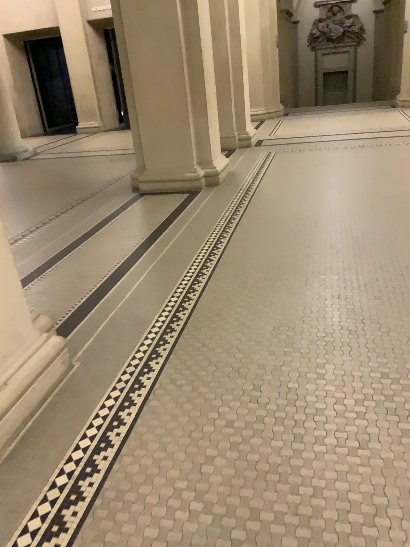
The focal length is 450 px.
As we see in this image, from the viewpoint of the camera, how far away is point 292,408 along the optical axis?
1914 mm

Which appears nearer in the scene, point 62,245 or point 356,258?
point 356,258

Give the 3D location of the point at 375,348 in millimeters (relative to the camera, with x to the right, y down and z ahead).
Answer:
(842, 395, 2225)

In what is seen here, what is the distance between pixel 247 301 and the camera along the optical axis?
9.21ft

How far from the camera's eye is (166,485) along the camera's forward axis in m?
1.62

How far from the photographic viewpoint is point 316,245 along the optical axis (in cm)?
349

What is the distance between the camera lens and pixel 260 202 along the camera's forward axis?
466cm

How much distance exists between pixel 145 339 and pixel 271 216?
216 centimetres

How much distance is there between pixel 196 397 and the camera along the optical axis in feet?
6.70

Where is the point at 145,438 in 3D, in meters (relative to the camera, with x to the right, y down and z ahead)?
(-0.24, 0.69, 1.84)

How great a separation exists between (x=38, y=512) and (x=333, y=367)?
1358mm

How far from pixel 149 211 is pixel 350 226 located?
212 cm

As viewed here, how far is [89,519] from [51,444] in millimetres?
429

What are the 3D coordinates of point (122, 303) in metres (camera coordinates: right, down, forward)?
(-0.54, 0.23, 2.95)

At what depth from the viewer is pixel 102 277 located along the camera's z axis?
11.0 ft

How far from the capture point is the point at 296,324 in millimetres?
2504

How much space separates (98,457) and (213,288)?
1.47m

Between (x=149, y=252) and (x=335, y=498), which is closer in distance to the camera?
(x=335, y=498)

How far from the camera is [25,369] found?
2.04m

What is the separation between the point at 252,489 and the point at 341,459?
0.35 meters

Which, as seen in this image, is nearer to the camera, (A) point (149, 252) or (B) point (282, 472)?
(B) point (282, 472)

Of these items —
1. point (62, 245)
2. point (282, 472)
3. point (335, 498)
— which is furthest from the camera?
point (62, 245)

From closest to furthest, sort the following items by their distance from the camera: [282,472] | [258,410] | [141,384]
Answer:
[282,472] < [258,410] < [141,384]
